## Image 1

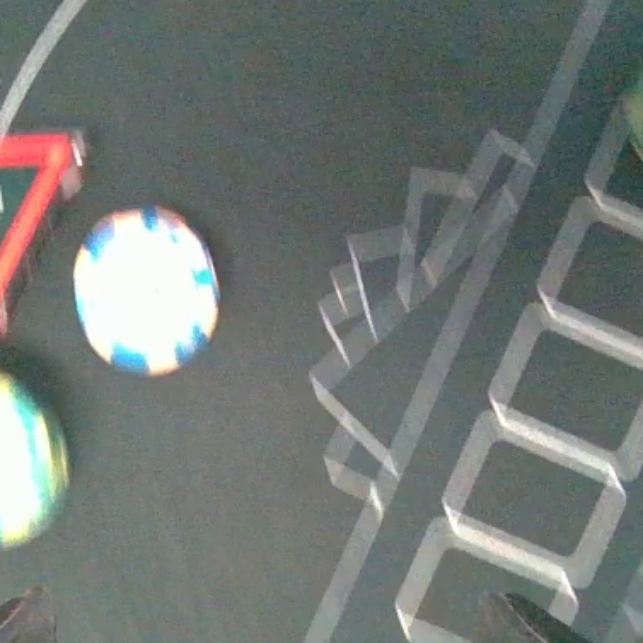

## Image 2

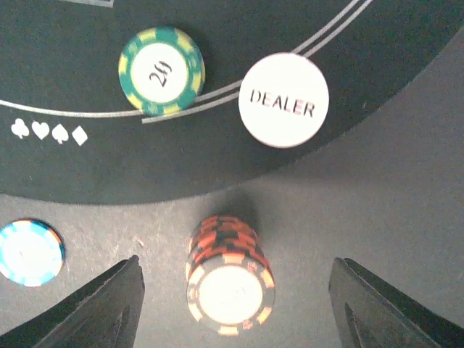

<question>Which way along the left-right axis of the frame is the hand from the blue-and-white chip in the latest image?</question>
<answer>right</answer>
